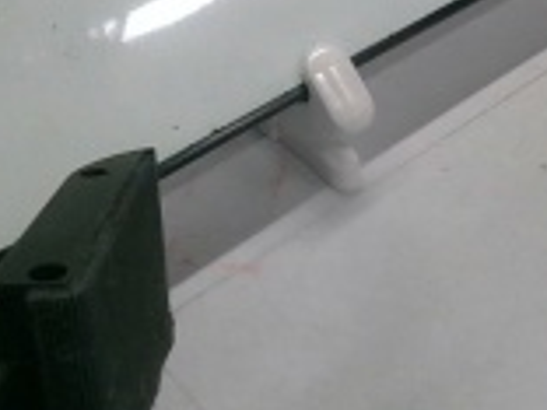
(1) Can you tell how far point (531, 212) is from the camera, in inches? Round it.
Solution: Around 8 in
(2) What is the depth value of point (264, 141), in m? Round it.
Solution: Around 0.22 m
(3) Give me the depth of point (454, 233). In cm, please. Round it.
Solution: Around 20 cm
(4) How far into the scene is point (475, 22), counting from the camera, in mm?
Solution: Around 255 mm
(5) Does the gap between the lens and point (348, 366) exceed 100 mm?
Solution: Yes
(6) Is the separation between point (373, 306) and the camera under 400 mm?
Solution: Yes
